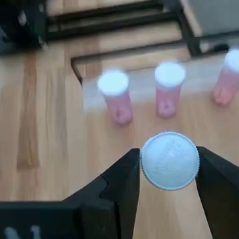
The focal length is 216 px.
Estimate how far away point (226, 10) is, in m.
1.772
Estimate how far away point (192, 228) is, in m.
0.184
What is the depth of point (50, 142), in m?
0.382
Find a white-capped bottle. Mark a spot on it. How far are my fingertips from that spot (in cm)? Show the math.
Where the fingertips would meet: at (167, 157), depth: about 10.9 cm
White-capped bottle: at (170, 161), depth: about 9.3 cm
Ahead = object depth - fingertip depth = 9.3 - 10.9 = -1.6 cm
Right of the fingertips: about 0.0 cm
Down from the fingertips: about -0.1 cm
Distance = sqrt(ahead^2 + right^2 + down^2) = sqrt((-1.6)^2 + 0.0^2 + (-0.1)^2) = 1.6 cm
